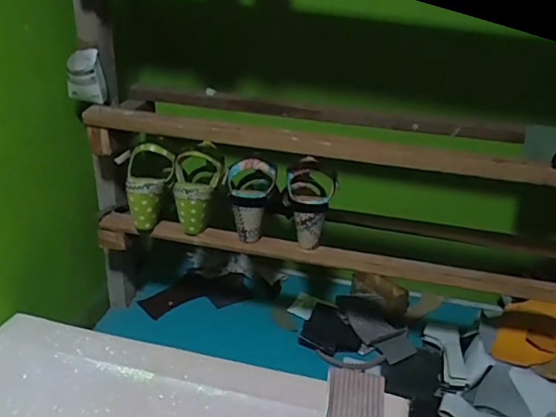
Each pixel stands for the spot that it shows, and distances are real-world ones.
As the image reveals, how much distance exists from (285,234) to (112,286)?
37.8cm

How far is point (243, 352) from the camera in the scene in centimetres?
104.5

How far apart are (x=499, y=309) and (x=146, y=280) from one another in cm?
82.6

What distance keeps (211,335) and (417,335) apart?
1.396ft

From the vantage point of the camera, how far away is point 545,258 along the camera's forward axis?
967mm

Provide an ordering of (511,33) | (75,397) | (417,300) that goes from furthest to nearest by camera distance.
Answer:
(417,300) → (511,33) → (75,397)

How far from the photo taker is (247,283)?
118.9cm

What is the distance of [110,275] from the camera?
1.036m

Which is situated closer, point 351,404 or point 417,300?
point 351,404

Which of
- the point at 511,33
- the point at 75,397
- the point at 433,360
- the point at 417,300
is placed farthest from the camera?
the point at 417,300

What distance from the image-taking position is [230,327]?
41.52 inches

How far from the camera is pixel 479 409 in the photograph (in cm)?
85.0

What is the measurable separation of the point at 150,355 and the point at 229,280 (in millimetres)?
468

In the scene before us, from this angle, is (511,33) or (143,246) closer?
(511,33)

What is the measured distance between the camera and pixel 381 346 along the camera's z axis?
0.984 meters

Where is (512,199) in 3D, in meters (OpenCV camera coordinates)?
(0.510, -0.020, 1.087)

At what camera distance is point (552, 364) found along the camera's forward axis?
87.2cm

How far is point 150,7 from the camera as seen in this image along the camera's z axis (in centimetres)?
122.6

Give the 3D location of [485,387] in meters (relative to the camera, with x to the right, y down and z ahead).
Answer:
(0.359, 0.309, 0.862)

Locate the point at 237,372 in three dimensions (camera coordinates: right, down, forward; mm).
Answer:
(-59, 238, 726)

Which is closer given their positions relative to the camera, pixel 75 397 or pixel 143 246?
pixel 75 397

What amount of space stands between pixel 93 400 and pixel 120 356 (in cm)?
7.5

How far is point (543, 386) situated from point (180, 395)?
0.609 metres
